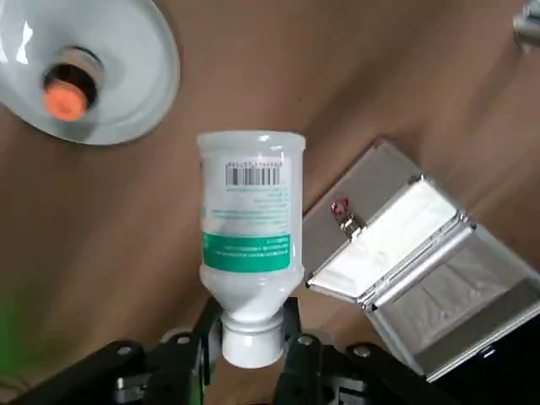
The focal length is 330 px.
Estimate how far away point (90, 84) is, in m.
0.300
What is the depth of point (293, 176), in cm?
13.1
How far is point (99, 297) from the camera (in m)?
0.572
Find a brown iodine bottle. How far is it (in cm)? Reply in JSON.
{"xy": [67, 94], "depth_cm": 27.1}
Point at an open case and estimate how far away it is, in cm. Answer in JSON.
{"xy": [405, 270], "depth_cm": 58.3}
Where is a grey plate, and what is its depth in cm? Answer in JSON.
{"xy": [127, 67], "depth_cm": 35.8}
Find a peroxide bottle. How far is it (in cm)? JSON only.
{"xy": [251, 227], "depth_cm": 12.5}
